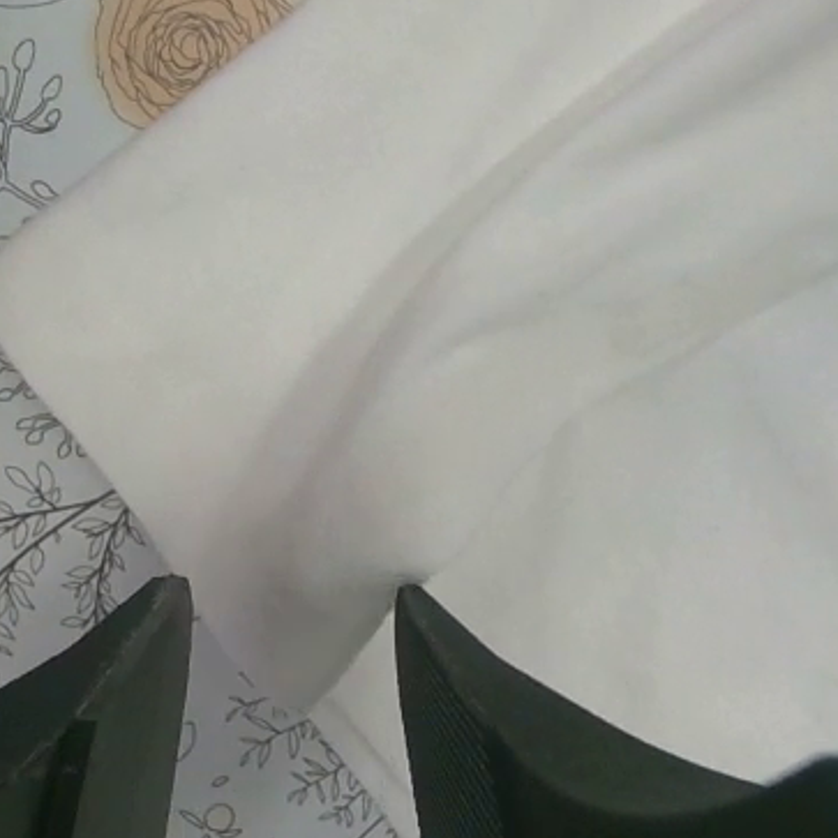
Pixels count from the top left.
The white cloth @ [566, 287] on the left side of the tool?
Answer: No
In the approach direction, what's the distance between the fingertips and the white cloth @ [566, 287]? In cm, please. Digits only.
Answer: 4.5
